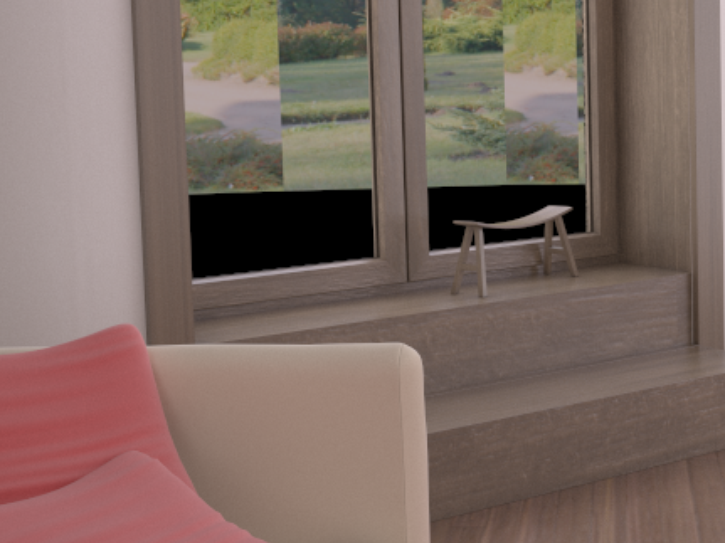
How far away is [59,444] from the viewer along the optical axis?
2.33m

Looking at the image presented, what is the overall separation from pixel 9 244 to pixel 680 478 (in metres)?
1.95

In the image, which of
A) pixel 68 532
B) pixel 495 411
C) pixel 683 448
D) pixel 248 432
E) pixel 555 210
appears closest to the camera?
pixel 68 532

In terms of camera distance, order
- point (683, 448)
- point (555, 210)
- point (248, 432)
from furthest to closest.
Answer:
point (555, 210) > point (683, 448) > point (248, 432)

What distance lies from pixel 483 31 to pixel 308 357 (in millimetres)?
2567

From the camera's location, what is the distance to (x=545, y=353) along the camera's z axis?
15.3 ft

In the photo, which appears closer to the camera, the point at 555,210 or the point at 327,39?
the point at 327,39

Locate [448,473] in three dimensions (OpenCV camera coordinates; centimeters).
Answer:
(23, 54, 401)

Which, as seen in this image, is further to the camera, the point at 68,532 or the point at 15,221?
the point at 15,221

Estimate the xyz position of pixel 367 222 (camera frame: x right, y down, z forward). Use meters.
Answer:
(0.02, -0.15, 4.70)

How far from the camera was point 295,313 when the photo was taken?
4478 millimetres

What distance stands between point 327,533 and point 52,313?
1573mm

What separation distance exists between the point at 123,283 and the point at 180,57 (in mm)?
596

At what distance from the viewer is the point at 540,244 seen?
5033mm

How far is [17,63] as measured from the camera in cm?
381

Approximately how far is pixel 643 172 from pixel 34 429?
3.17m

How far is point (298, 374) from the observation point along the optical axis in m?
2.50

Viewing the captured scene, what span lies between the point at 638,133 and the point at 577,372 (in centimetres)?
96

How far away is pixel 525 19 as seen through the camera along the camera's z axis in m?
4.93

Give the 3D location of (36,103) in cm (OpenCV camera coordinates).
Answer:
(-81, -42, 381)

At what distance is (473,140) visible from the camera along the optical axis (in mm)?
4874

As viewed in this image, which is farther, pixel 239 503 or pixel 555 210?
pixel 555 210

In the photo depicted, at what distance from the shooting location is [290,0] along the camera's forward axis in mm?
4481
